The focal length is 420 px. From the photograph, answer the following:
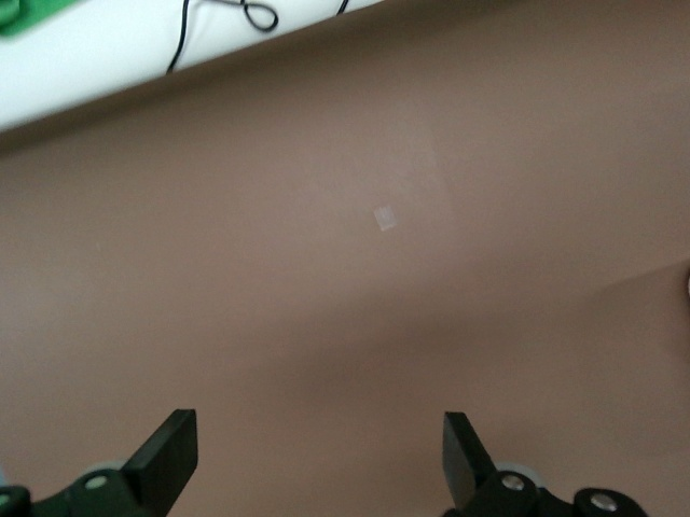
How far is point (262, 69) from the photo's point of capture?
1.844ft

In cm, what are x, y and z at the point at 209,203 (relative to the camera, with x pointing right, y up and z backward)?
(-19.5, 8.5, -58.6)

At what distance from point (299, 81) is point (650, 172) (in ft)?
1.58

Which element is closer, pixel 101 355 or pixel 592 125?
pixel 592 125

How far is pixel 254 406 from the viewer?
610mm

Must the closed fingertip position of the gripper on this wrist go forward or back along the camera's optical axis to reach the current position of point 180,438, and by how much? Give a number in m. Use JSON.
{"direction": "back", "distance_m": 0.028}

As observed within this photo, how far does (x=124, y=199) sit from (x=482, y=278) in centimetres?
51.6

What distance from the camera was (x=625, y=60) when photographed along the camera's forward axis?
1.754 feet

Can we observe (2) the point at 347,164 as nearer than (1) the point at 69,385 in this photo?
Yes

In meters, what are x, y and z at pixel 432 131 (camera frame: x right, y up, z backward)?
(0.113, 0.176, -0.558)

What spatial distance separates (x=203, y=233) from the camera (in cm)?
59.1

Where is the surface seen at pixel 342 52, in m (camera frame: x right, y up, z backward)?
(-0.008, 0.281, -0.554)

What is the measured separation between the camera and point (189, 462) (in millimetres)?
145

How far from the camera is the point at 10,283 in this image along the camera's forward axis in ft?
2.02

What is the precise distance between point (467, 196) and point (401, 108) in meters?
0.15

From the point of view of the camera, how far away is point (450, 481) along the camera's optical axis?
0.14 meters

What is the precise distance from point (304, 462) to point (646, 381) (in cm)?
49.5

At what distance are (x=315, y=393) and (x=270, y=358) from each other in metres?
0.08

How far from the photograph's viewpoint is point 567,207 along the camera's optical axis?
0.56m

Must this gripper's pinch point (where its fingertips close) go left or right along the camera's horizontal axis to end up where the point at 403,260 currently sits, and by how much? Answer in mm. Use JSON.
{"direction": "right", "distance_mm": 87}

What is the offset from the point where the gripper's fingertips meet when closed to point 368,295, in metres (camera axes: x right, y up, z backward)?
(0.038, 0.017, -0.421)

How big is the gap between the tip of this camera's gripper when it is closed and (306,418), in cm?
47.5

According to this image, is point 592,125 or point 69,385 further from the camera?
point 69,385

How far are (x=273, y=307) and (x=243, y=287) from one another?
0.170ft

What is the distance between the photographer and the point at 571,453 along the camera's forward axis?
0.59 meters
